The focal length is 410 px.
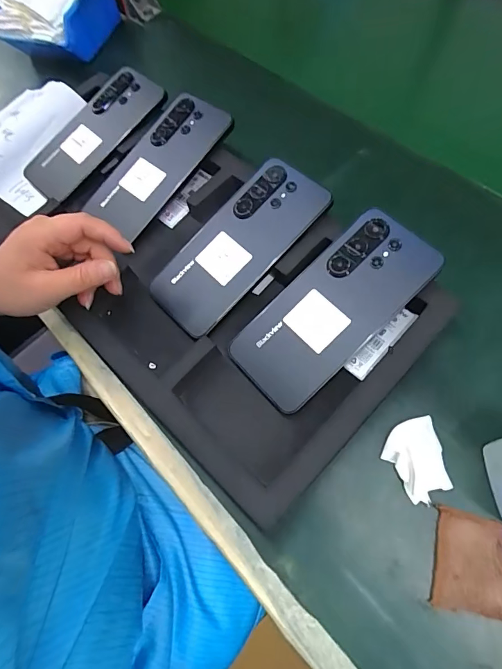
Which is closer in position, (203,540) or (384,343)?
(384,343)

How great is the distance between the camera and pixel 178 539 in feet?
1.293

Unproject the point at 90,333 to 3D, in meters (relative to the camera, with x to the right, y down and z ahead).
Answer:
(-0.134, -0.001, 0.338)

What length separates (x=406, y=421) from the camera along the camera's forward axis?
0.301 meters

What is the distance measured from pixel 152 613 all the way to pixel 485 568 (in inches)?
10.22

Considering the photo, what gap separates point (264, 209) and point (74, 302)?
0.603 feet

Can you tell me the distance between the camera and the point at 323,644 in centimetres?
25.9

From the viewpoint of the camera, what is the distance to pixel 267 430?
30.5 cm

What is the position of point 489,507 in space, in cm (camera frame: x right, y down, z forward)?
(16.2, 11.8, 27.5)

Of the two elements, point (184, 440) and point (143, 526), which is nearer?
point (184, 440)

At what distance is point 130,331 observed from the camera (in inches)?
13.99

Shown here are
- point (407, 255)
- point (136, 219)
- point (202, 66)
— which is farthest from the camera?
point (202, 66)

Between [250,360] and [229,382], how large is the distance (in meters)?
0.025

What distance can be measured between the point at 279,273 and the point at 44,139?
0.323 metres

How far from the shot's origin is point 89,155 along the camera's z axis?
0.435m

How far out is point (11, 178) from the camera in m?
0.452

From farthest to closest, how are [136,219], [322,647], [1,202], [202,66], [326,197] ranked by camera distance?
[202,66]
[1,202]
[136,219]
[326,197]
[322,647]

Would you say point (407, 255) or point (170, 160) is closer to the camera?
point (407, 255)

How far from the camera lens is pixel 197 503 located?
1.001ft

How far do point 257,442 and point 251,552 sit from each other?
0.075m

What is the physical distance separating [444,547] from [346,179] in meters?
0.339

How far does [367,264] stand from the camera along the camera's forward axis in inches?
12.51

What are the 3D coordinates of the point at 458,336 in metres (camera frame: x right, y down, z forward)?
(0.164, 0.001, 0.321)
